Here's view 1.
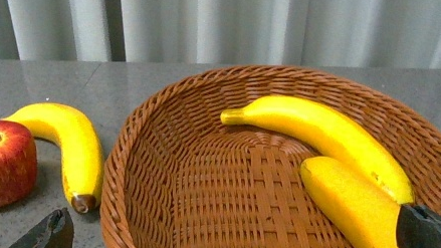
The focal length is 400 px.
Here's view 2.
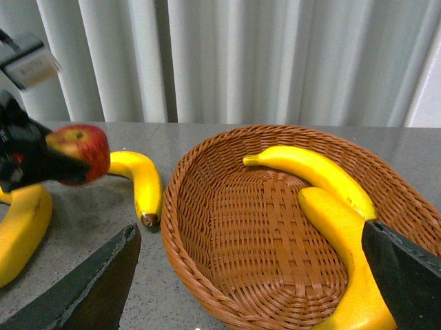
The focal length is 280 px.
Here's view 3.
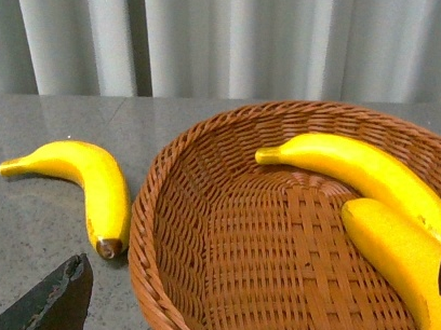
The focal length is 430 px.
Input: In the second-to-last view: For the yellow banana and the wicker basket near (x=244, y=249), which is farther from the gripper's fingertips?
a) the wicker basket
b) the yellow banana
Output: b
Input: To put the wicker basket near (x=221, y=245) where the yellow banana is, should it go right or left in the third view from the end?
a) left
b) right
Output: b
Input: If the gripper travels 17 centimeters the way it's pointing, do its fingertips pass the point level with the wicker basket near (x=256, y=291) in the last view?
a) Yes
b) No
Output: a
